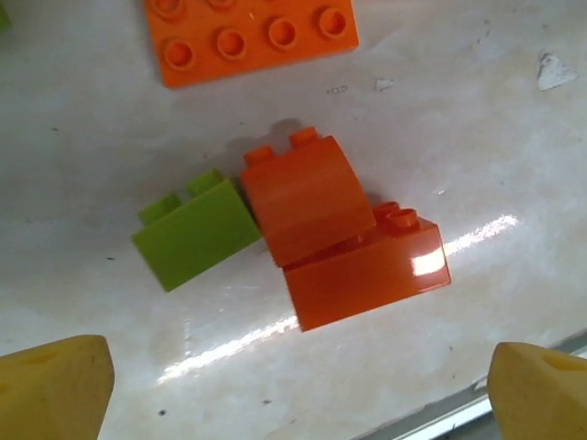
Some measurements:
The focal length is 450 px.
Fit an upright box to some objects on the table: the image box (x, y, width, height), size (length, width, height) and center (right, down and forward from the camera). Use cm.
green toy brick: [132, 170, 128, 121], [3.1, 2.3, 3.2], [-2.9, 0.0, 13.8] cm

